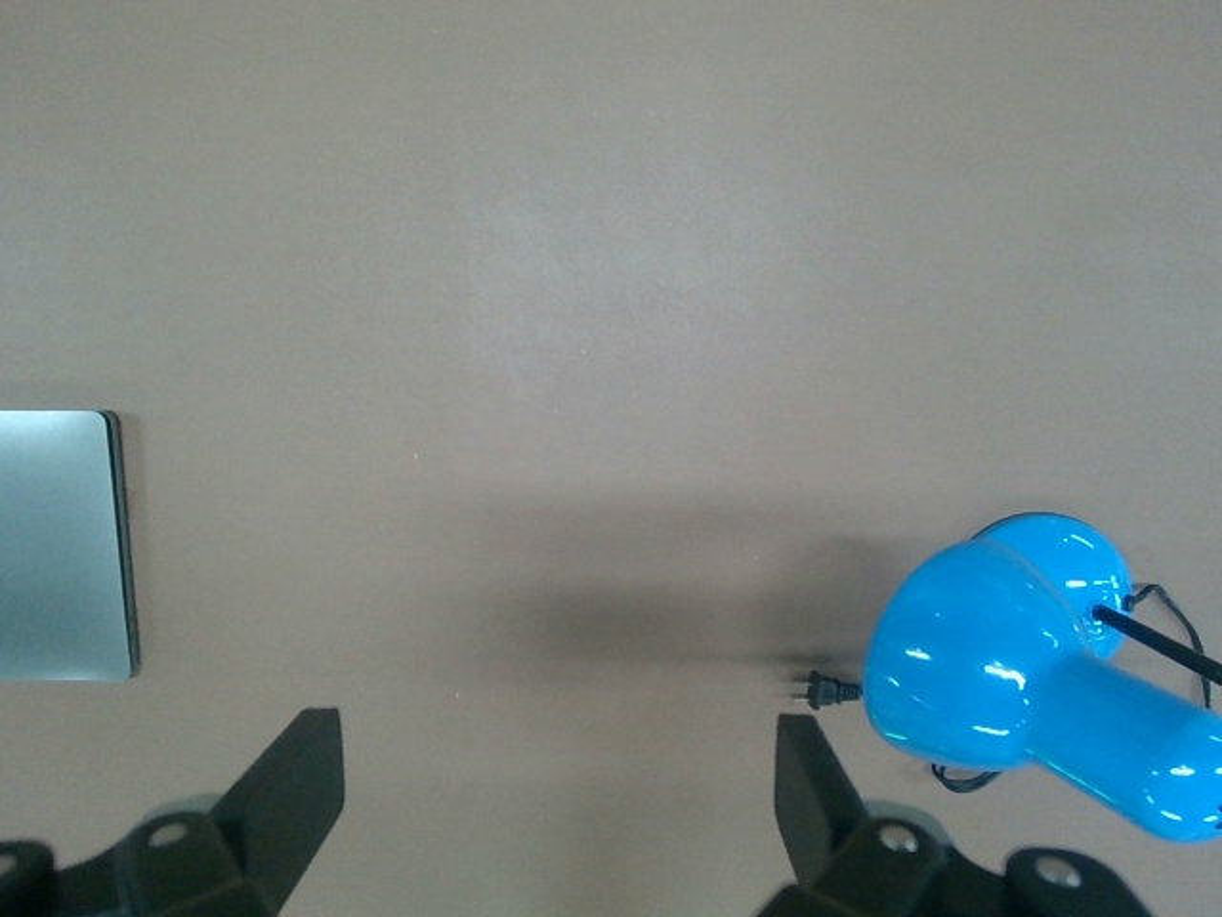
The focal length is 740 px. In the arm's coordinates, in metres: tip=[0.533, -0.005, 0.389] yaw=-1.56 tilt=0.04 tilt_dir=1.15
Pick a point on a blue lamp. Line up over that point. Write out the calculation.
Blue lamp: pixel (990, 677)
Where the gripper would land: (614, 488)
Offset right in the image ≈ 0.170 m
Offset up in the image ≈ -0.053 m
Image right, in the arm's axes = (cos(yaw), sin(yaw)) = (cos(-1.56), sin(-1.56)) = (0.011, -1.000)
Image up, in the arm's axes = (-sin(yaw), cos(yaw)) = (1.000, 0.011)
Move = offset right × image right + offset up × image up = 0.170 × (0.011, -1.000) + (-0.053) × (1.000, 0.011) = (-0.051, -0.171) m
New position = tip + move = (0.533, -0.005) + (-0.051, -0.171) = (0.482, -0.176) m
Distance to move = √((-0.051)² + (-0.171)²) = 0.178 m
Lined up already (within 0.02 m)? 0.178 ≥ 0.02, so no
